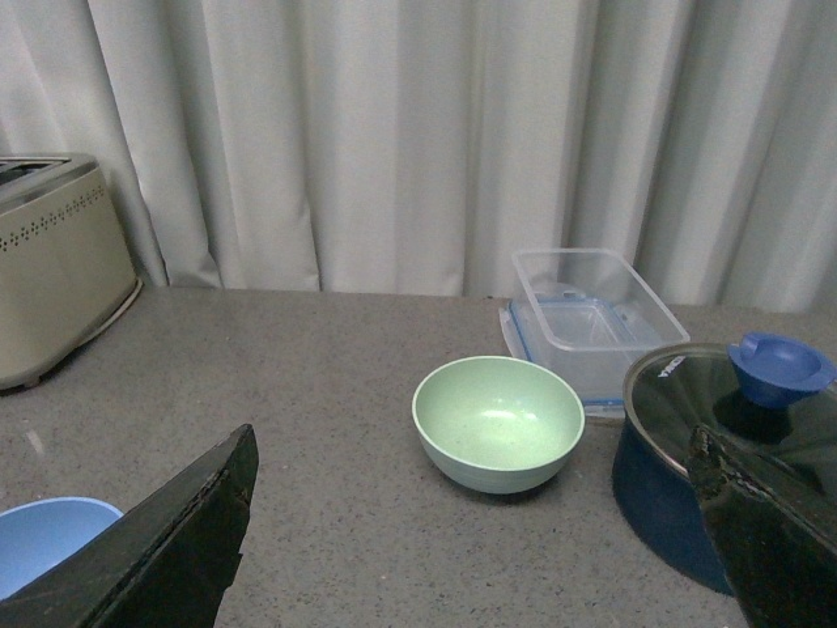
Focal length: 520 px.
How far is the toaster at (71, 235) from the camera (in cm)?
61.6
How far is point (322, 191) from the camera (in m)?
0.648
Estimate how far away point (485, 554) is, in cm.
36.5
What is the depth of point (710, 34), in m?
0.547
